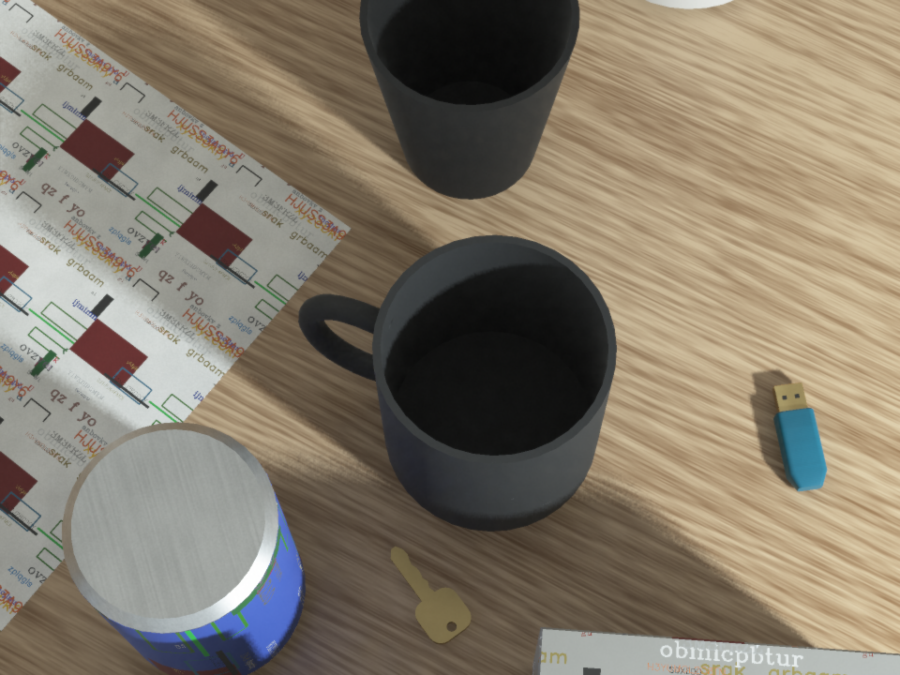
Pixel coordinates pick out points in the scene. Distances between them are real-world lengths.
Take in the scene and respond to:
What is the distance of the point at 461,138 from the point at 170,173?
15.0cm

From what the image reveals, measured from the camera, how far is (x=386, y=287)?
71.4cm

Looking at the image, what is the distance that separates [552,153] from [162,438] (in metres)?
0.246

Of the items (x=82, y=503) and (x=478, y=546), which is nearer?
(x=82, y=503)

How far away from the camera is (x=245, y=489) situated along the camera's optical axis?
22.37 inches

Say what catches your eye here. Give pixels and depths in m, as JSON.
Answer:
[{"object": "key", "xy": [433, 603], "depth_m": 0.662}, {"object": "cup", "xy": [469, 72], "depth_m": 0.740}]

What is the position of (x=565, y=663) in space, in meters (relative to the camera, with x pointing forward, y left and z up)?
(0.579, -0.040, -0.113)

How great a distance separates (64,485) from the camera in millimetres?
683

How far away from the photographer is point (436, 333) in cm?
68.5

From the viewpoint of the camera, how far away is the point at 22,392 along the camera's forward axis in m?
0.698

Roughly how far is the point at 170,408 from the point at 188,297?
5.0 centimetres

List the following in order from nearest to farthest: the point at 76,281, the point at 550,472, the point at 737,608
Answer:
1. the point at 550,472
2. the point at 737,608
3. the point at 76,281

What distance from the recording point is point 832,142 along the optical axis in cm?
73.7

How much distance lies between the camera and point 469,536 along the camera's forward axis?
0.674 metres

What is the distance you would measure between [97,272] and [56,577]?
0.134m

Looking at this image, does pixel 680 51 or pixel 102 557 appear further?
pixel 680 51

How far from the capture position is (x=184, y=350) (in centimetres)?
70.4

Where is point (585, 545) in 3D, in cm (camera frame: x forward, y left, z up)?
(67.2, -5.5, -8.4)
